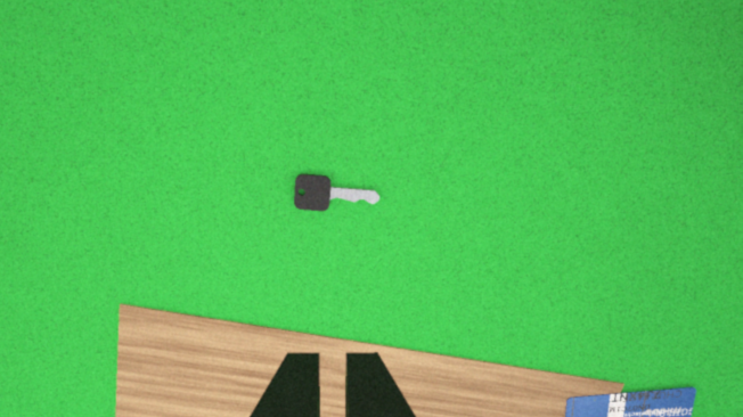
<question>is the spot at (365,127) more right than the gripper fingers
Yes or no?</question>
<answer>yes</answer>
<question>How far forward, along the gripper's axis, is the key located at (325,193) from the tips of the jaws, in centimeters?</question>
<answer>approximately 19.6 centimeters</answer>
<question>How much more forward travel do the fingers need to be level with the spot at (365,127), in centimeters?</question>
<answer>approximately 19.9 centimeters</answer>
